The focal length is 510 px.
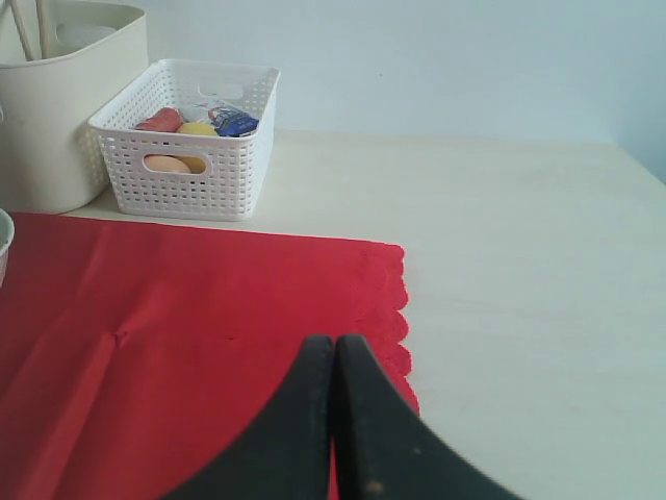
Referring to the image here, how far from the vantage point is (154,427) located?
0.295 m

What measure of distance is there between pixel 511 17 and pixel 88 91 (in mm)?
463

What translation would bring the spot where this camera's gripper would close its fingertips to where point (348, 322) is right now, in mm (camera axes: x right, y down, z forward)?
(11, 34, 253)

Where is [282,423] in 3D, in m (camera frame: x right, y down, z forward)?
(-0.007, 0.030, 0.079)

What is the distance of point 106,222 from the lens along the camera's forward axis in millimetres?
440

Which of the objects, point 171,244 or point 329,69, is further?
point 329,69

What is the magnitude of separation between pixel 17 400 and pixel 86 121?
25.2cm

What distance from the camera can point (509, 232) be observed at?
0.503 metres

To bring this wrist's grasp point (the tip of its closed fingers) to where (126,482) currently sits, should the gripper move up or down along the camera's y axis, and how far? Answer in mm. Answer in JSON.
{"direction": "down", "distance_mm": 97}

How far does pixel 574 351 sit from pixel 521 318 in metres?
0.043

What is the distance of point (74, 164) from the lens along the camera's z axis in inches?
18.22

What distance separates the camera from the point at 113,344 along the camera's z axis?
1.127 feet

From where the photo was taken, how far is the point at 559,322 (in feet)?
1.316

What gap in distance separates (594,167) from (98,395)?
598mm

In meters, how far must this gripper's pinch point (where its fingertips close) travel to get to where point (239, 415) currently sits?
0.207

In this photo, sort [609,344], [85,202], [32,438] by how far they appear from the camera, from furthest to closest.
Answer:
1. [85,202]
2. [609,344]
3. [32,438]

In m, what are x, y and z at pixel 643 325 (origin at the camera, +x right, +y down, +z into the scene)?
(0.244, 0.075, 0.404)

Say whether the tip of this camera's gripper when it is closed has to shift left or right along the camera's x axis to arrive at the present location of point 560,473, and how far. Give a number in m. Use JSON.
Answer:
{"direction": "right", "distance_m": 0.129}

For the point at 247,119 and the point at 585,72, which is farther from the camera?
the point at 585,72

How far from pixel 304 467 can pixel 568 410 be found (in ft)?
1.046

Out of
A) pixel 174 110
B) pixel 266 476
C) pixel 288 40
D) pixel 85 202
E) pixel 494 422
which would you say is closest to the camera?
pixel 266 476

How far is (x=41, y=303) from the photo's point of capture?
37.0 cm

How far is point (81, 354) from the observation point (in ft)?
1.100

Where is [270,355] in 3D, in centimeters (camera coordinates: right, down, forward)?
(-4.0, 8.4, 34.3)

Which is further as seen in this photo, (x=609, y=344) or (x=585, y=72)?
(x=585, y=72)

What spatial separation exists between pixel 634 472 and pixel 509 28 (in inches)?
19.23

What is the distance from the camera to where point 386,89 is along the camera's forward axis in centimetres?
65.3
